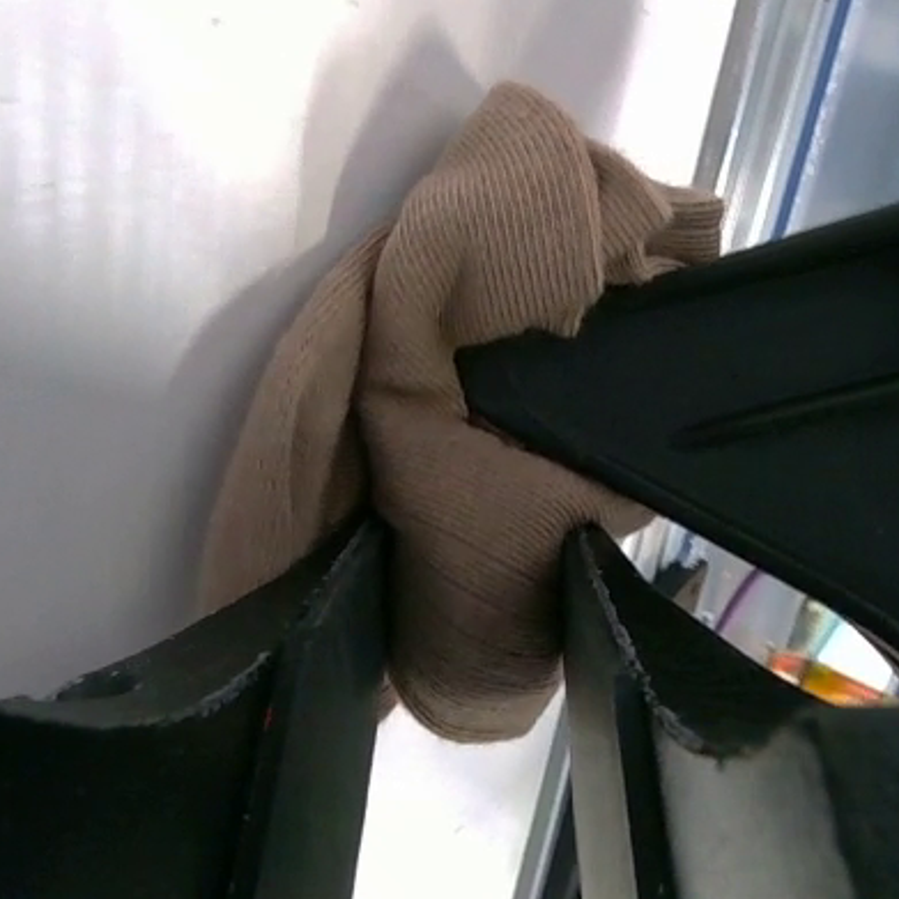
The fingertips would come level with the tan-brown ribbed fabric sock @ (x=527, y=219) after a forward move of 0.015 m.
